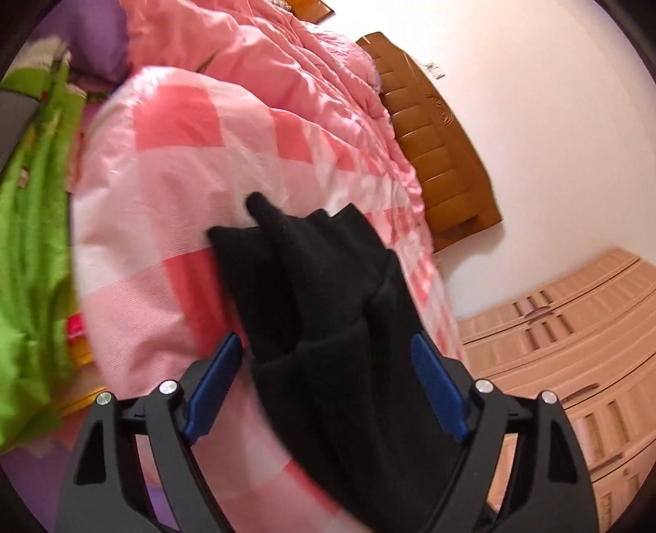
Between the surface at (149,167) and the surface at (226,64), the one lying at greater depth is the surface at (226,64).
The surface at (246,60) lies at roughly 26 cm from the camera.
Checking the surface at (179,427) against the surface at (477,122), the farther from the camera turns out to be the surface at (477,122).
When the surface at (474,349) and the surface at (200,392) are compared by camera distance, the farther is the surface at (474,349).
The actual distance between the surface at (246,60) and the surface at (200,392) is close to 40 cm.
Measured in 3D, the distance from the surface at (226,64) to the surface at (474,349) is 171 cm.
